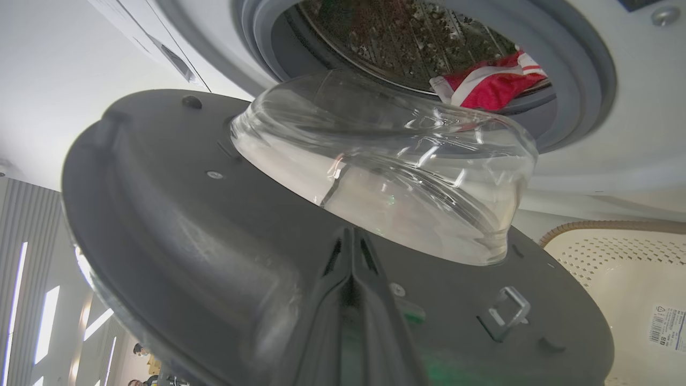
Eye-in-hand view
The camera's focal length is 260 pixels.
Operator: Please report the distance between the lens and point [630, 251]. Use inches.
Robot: approx. 14.2 in
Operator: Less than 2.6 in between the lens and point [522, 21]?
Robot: no
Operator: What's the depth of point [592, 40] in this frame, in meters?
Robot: approx. 0.116 m
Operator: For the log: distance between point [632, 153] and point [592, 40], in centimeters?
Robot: approx. 15.8 cm
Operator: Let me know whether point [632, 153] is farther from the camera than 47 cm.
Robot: no
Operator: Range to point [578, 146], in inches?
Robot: approx. 9.3 in
